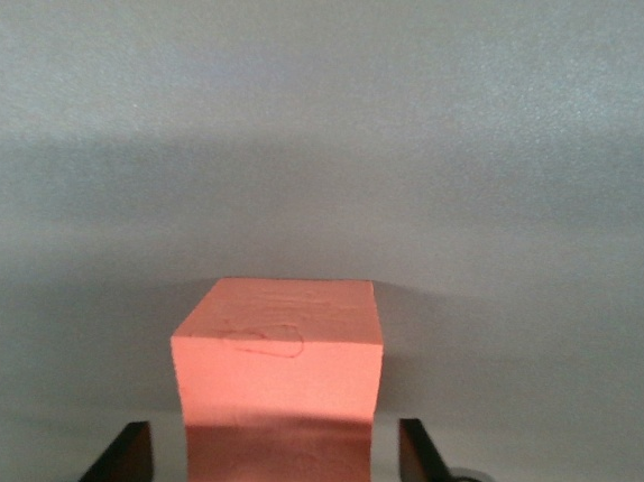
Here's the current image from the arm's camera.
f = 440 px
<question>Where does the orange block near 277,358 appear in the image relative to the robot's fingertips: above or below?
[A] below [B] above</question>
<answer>B</answer>
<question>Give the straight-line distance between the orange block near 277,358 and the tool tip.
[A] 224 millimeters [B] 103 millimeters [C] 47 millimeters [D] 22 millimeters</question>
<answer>C</answer>
